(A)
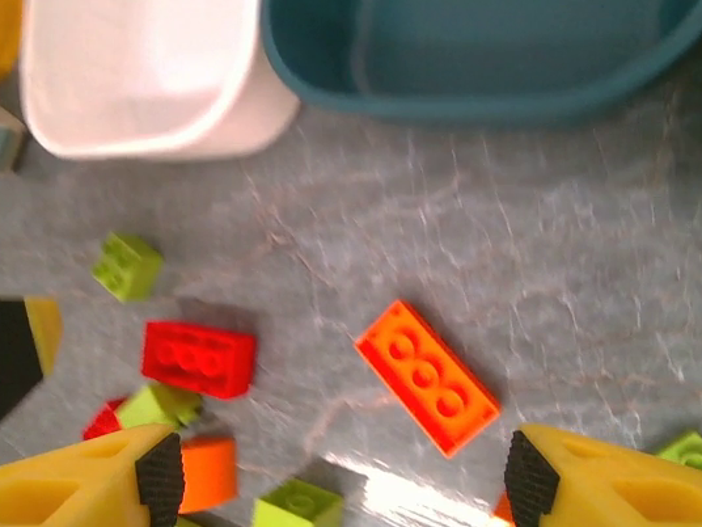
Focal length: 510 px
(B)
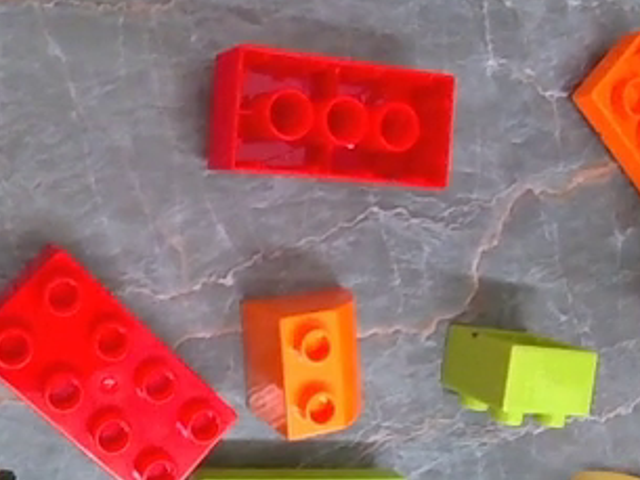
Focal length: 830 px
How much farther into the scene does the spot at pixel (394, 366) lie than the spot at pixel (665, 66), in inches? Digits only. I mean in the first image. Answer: 3.6
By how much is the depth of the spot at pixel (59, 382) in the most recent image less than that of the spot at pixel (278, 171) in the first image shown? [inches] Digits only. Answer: 3.5
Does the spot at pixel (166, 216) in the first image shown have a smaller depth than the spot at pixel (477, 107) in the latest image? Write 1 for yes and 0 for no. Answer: 0
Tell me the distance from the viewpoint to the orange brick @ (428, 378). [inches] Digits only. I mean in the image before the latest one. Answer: 9.1
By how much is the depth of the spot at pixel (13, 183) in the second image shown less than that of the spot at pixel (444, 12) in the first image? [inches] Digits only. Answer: 1.5
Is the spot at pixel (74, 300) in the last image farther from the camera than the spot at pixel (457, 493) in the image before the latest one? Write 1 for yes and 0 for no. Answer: 0
